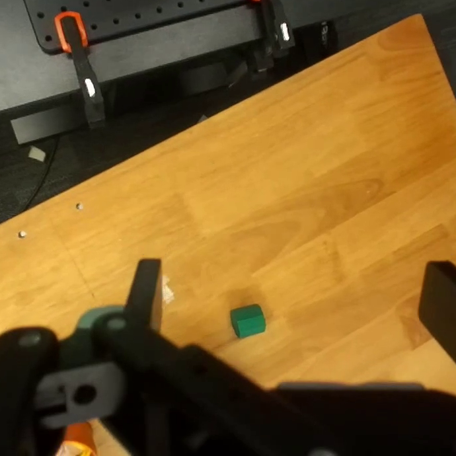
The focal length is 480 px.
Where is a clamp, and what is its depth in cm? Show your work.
Position in the image: (72, 35)
Endpoints: (64, 12), (101, 123)
Apparent size = √((101 - 64)² + (123 - 12)²) = 117 px
True size ≈ 12.0 cm
Depth = focal length × true size / apparent size = 480 × 12.0 / 117 = 49.2 cm
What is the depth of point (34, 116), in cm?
123.3
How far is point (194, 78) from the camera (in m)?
1.30
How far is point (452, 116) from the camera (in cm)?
71.6
